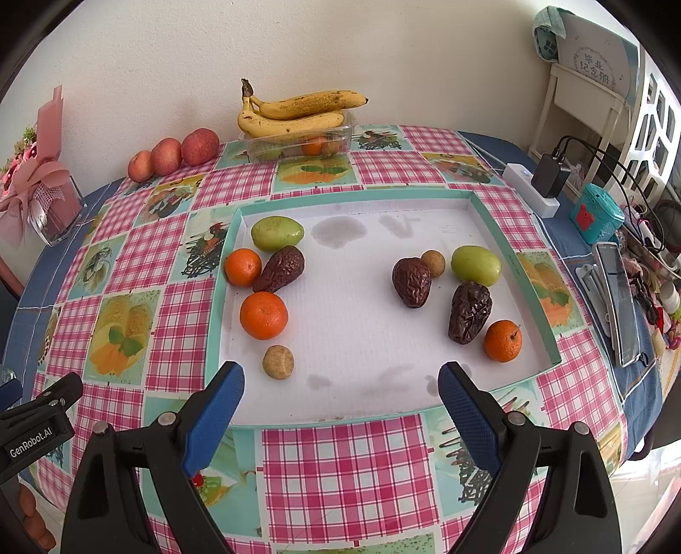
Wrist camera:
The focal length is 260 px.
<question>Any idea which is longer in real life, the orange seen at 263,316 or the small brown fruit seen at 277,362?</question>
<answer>orange</answer>
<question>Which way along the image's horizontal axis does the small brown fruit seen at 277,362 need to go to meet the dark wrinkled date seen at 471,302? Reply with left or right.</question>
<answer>right</answer>
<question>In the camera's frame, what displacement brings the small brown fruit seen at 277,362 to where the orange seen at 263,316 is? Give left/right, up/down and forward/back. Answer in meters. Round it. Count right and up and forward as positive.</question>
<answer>[-0.01, +0.03, +0.01]</answer>
